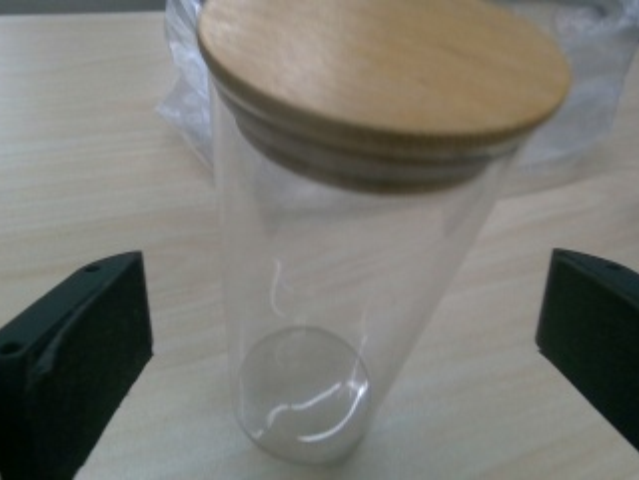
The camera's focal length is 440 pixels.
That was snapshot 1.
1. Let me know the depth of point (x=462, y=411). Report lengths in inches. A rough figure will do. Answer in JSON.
{"answer_in": 8}
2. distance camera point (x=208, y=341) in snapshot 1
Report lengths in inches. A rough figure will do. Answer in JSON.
{"answer_in": 8}
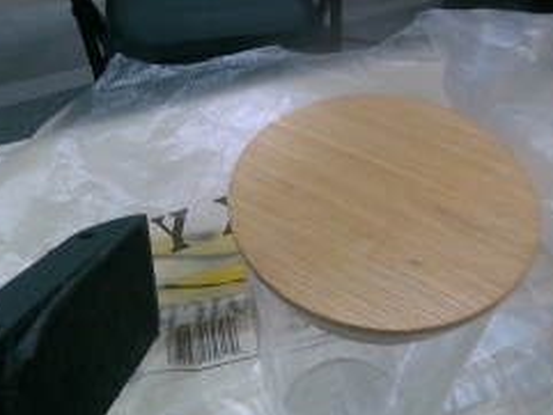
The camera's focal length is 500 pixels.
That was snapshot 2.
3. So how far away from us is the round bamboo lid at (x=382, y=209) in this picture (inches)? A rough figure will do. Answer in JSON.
{"answer_in": 4}
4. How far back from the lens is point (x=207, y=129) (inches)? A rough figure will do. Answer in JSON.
{"answer_in": 9}
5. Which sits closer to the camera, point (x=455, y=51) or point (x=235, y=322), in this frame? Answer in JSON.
{"answer": "point (x=455, y=51)"}
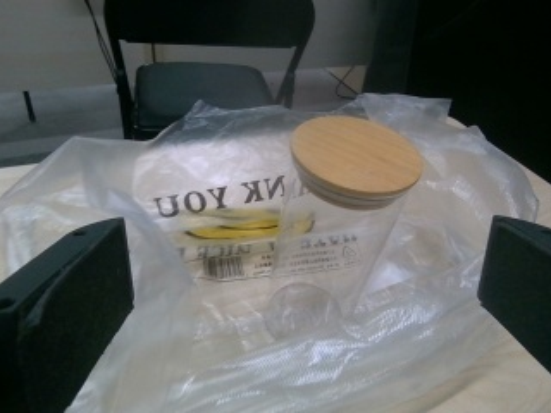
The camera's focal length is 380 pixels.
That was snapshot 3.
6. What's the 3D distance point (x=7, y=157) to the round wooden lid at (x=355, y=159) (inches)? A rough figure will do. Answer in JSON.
{"answer_in": 64}
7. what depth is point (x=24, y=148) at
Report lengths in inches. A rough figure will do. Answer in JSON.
{"answer_in": 57}
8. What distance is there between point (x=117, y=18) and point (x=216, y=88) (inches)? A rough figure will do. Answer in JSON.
{"answer_in": 14}
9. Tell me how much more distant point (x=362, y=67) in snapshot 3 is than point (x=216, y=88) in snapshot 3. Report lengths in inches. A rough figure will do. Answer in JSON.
{"answer_in": 33}
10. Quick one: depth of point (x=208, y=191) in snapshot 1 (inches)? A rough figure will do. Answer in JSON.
{"answer_in": 11}
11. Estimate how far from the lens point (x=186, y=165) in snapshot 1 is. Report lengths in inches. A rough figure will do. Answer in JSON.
{"answer_in": 12}
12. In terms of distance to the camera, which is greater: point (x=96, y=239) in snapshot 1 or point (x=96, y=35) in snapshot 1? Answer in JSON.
{"answer": "point (x=96, y=35) in snapshot 1"}
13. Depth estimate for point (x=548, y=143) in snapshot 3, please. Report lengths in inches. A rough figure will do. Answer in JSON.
{"answer_in": 43}
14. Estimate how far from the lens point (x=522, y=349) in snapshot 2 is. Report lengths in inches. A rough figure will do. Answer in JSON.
{"answer_in": 10}
